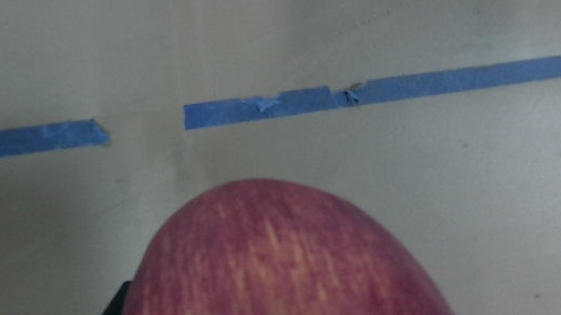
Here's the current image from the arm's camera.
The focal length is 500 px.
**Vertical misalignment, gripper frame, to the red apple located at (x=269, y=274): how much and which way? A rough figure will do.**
1 inch up.

